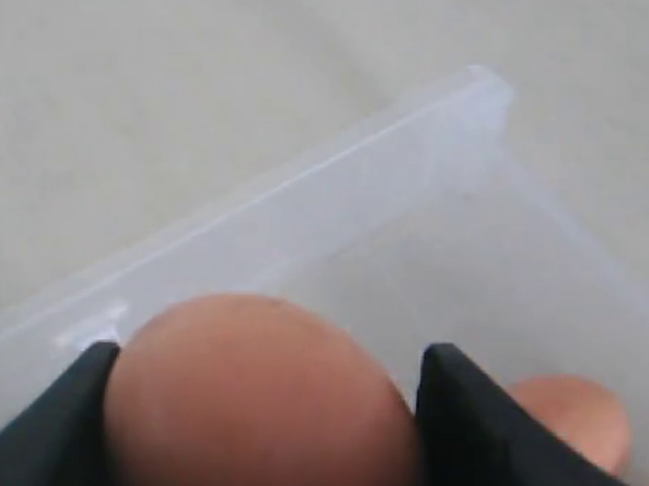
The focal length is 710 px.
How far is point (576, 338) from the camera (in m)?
0.281
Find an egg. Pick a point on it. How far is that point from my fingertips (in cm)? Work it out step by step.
Where the fingertips would meet: pixel (275, 393), depth ≈ 12.0 cm
Egg: pixel (266, 445), depth ≈ 8.4 cm
Ahead = object depth - fingertip depth = 8.4 - 12.0 = -3.6 cm
Right of the fingertips ≈ -0.1 cm
Down from the fingertips ≈ -0.4 cm
Distance = √(ahead² + right² + down²) = √((-3.6)² + (-0.1)² + (-0.4)²) = 3.6 cm
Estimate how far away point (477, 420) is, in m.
0.089
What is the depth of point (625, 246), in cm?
30.4
